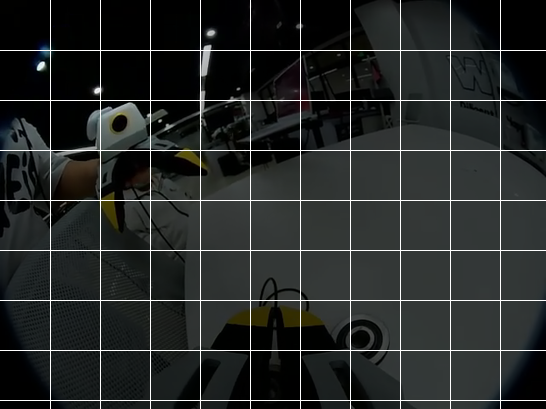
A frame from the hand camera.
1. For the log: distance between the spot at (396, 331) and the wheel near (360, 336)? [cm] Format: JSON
{"answer_cm": 3.7}
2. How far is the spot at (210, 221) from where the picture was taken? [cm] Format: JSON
{"answer_cm": 34.1}
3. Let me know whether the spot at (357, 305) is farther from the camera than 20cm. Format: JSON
{"answer": false}
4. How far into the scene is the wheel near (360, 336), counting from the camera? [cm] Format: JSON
{"answer_cm": 8.9}
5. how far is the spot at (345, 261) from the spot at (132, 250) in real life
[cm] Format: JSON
{"answer_cm": 26.6}
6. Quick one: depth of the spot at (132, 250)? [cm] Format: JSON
{"answer_cm": 18.8}
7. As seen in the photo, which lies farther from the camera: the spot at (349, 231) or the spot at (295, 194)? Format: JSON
{"answer": "spot at (295, 194)"}
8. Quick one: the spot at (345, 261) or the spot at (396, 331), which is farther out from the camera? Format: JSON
{"answer": "spot at (345, 261)"}
